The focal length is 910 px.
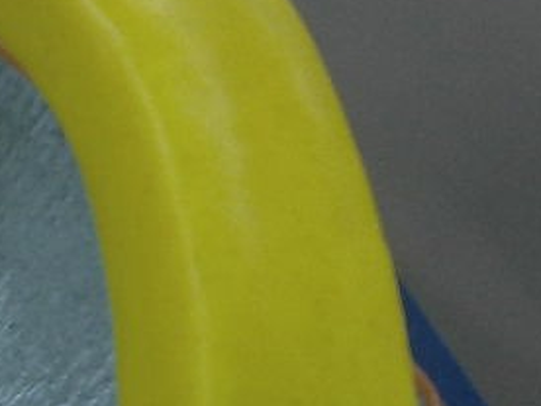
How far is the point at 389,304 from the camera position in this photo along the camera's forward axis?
115 millimetres

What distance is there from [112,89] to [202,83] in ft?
0.04

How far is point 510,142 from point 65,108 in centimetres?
19.5

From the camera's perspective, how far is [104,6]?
0.11 metres

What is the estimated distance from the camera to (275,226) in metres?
0.11

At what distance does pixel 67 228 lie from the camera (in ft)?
0.70

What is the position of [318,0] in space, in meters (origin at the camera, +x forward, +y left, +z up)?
(0.286, -0.015, 0.063)

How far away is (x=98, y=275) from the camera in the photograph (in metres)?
0.21

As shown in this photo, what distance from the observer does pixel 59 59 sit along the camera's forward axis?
0.12 metres

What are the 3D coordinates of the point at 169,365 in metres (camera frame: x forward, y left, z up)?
(0.111, 0.012, -0.020)

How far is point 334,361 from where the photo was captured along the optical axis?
0.353 ft

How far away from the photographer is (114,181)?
0.386 ft

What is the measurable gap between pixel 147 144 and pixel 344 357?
0.04 meters

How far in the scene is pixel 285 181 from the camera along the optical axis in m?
0.11

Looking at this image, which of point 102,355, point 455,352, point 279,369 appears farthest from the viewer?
point 455,352

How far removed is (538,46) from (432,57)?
3.5 cm

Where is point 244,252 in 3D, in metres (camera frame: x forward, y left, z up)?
(0.109, 0.003, -0.006)

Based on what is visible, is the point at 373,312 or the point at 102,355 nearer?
the point at 373,312

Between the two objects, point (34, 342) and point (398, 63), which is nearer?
point (34, 342)

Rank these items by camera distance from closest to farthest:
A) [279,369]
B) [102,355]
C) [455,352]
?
[279,369] < [102,355] < [455,352]

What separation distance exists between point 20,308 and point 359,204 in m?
0.12

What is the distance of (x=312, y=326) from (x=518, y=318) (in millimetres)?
187

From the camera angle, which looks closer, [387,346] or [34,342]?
[387,346]
